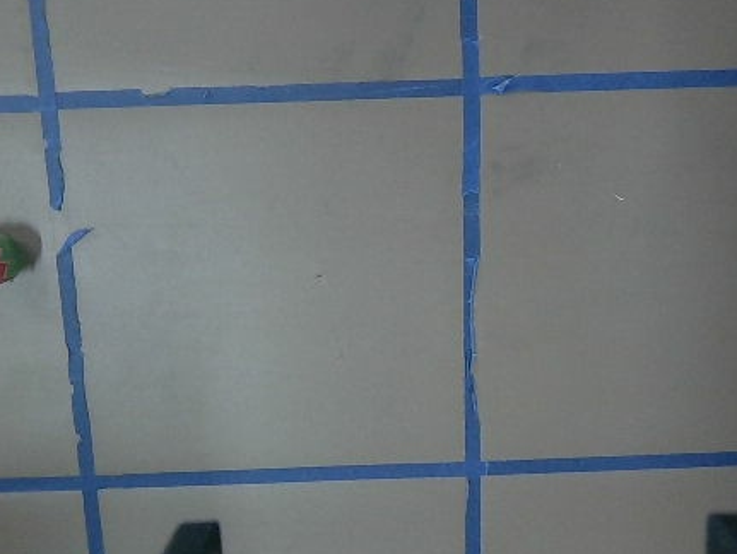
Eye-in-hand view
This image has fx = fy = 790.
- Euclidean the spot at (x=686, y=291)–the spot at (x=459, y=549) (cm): 22.2
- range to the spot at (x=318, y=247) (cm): 47.9
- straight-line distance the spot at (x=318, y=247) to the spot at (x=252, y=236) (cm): 4.0
